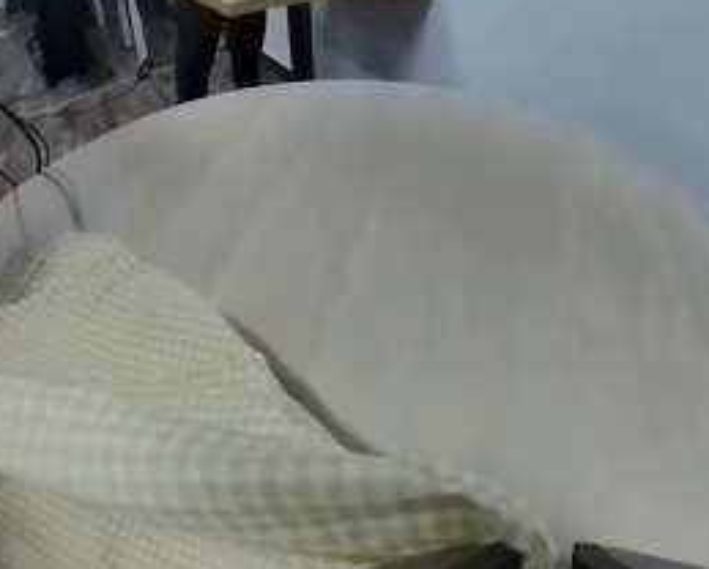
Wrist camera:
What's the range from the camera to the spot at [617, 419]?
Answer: 210 mm
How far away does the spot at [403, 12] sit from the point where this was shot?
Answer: 1320 mm
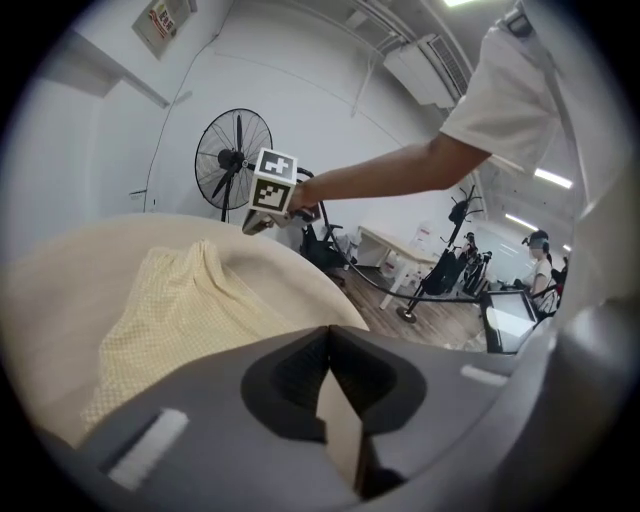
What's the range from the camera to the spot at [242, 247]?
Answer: 431 mm
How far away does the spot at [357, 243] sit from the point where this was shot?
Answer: 1324 mm
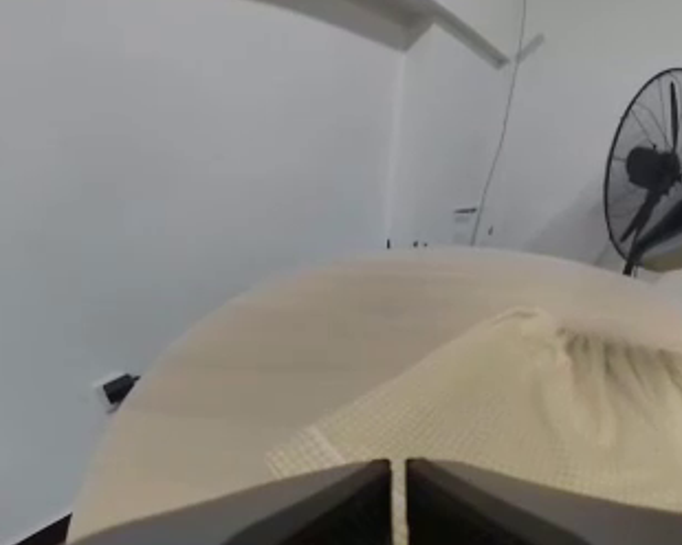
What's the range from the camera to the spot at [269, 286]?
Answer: 506 mm
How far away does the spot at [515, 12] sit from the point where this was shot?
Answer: 1232 mm
